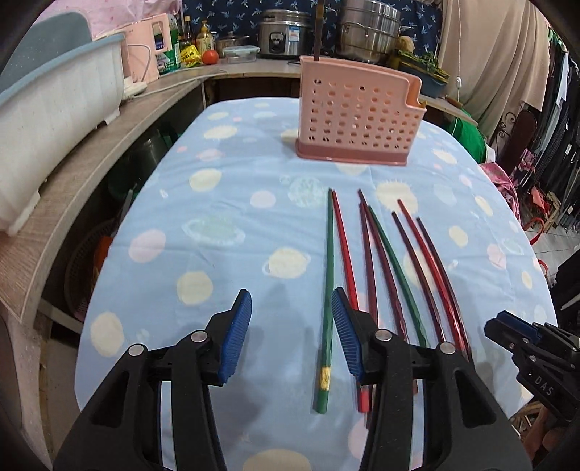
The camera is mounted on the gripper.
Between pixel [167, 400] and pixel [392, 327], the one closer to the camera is pixel [167, 400].
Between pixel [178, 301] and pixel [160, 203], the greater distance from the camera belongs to pixel [160, 203].
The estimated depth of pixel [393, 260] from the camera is twenty-one centimetres.
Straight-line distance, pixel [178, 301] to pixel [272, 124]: thirty-five centimetres.
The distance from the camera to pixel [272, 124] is thirty-eight centimetres.
